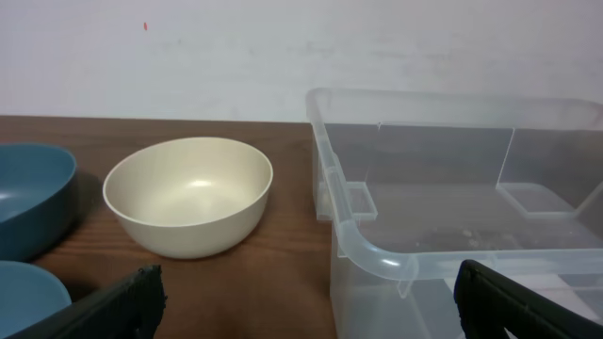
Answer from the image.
Query: To turn away from the blue bowl seen at (39, 189), should the wrist camera pan right or left?
Result: Right
Query: If a spotlight crossed the photo starting at the left edge, would it light the blue bowl seen at (39, 189) after or before lighting the centre?
Result: Before
